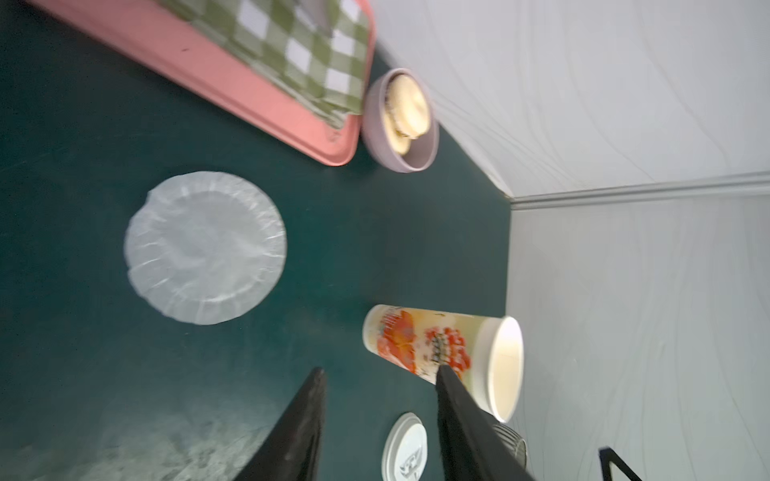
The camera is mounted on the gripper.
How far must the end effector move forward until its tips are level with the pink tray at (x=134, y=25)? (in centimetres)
about 16.9 cm
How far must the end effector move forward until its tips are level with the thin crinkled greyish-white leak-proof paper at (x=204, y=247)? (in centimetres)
about 13.1 cm
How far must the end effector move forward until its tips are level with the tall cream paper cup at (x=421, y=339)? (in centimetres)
about 14.1 cm
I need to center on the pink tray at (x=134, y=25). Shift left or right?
left
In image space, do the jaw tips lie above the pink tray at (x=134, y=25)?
no
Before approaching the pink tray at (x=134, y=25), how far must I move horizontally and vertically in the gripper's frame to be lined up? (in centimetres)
left 17.4 cm, up 12.5 cm
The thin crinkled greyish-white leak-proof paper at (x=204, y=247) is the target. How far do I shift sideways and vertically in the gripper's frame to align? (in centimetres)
left 14.5 cm, down 2.1 cm
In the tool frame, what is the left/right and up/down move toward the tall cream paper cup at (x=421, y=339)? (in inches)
right 1.6 in, down 5.1 in
